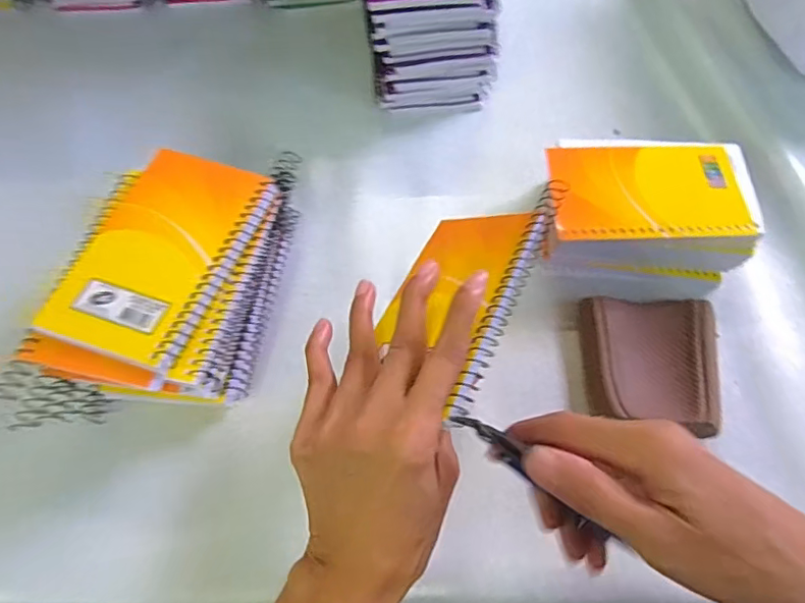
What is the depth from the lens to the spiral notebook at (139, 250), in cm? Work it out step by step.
Edge pixels: (216, 161), (95, 353)
Physical size parallel to the image plane ≈ 13.3 cm
Apparent size = √((216 − 95)² + (353 − 161)²) = 227 px
Focal length ≈ 570 px
Depth = focal length × physical size ÷ apparent size = 570 × 13.3 ÷ 227 = 33.4 cm
